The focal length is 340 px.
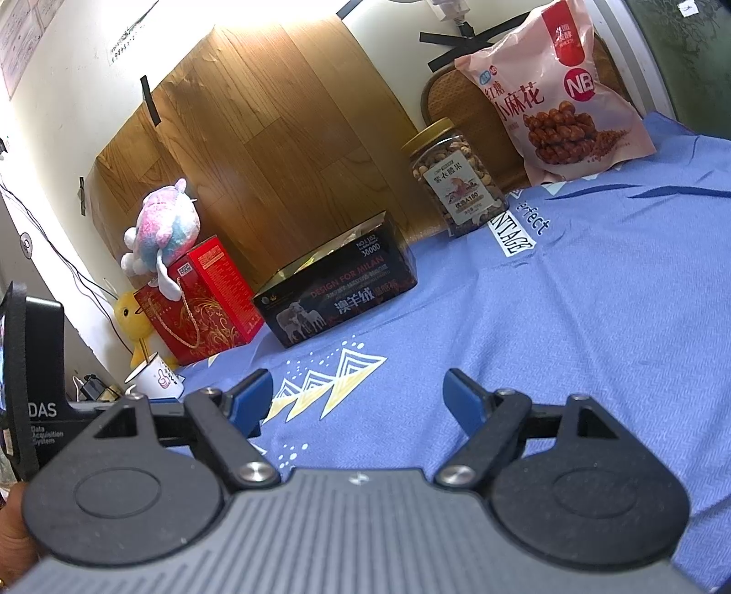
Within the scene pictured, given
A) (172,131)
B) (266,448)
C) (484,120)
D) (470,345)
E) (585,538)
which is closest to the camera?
(585,538)

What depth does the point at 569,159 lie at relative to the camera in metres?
0.35

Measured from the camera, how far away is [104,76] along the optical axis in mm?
492

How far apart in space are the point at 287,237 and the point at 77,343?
0.66m

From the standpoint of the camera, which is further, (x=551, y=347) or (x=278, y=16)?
(x=278, y=16)

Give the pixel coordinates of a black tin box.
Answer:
[338, 293]

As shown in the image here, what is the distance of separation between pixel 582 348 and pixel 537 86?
1.117ft

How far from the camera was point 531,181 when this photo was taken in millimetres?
458

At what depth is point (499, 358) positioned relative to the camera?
0.692 feet

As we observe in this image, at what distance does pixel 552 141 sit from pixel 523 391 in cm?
34.8

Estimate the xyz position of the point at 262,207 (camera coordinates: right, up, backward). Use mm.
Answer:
(-170, 155, -593)

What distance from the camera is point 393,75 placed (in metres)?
0.46

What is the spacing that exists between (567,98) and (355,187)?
366mm

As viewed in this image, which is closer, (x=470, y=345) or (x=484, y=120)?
(x=470, y=345)

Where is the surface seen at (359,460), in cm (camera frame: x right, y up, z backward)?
(0.2, -11.3, -20.8)

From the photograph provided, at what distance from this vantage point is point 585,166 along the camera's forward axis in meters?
0.34

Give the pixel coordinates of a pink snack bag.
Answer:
[558,96]

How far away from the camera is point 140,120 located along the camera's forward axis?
1.750 ft

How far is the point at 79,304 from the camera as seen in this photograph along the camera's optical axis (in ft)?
2.26
